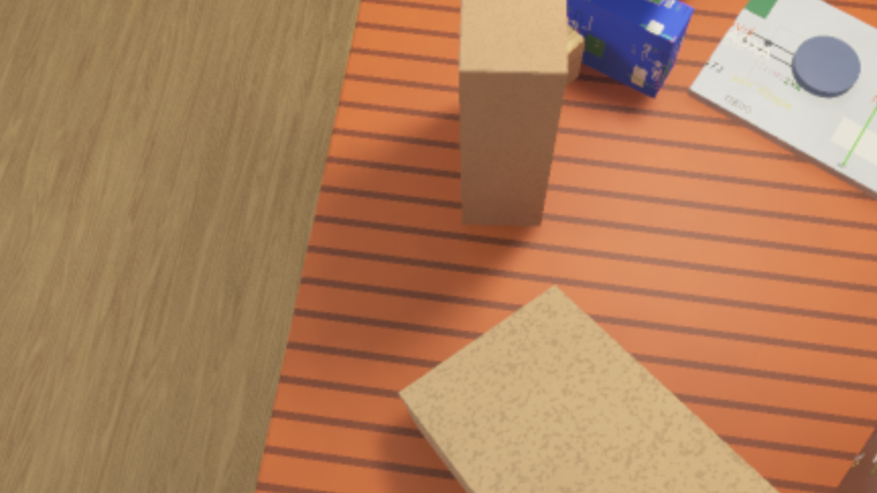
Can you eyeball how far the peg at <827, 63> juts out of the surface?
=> Around 0.8 cm
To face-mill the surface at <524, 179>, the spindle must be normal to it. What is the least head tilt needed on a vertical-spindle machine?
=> Around 90 degrees
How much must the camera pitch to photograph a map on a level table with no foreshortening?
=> Around 21 degrees
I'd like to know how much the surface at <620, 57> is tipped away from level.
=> Around 90 degrees
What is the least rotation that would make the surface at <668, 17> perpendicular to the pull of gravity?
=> Around 0 degrees
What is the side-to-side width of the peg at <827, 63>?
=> Around 4.9 cm
